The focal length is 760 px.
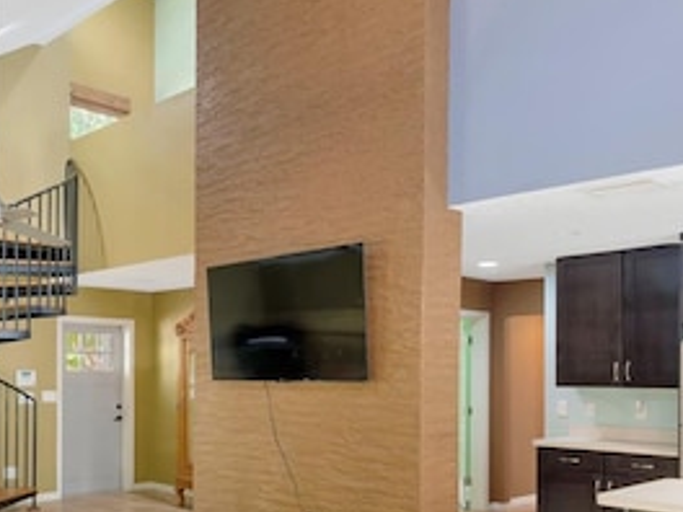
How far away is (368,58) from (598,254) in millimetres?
2678

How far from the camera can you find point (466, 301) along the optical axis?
762 centimetres

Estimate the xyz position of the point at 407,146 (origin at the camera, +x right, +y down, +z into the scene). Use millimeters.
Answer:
(326, -563, 4322)

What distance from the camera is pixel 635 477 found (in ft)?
18.1

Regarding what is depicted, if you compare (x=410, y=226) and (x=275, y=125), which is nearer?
(x=410, y=226)

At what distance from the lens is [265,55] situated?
5.16 m

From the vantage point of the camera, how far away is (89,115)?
8943 mm

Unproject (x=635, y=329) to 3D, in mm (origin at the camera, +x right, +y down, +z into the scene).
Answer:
(2146, 593, 5989)

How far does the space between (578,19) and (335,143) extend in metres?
1.40

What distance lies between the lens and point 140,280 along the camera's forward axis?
8034 millimetres

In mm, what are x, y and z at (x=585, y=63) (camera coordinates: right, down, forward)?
(1131, -882, 4014)

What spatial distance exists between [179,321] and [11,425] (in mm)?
2165

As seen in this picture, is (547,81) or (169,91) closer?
(547,81)

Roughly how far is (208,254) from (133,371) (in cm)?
385

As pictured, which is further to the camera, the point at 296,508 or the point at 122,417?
the point at 122,417

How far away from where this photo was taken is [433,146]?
4.33m

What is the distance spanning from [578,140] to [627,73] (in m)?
0.34

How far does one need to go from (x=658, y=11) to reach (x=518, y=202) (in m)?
1.07

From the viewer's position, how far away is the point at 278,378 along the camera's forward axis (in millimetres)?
4686

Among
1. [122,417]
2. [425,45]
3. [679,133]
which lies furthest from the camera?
[122,417]

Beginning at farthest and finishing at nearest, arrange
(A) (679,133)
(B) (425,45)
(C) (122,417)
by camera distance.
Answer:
1. (C) (122,417)
2. (B) (425,45)
3. (A) (679,133)

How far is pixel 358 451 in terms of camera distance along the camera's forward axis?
14.2 ft

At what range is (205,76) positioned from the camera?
5543 mm
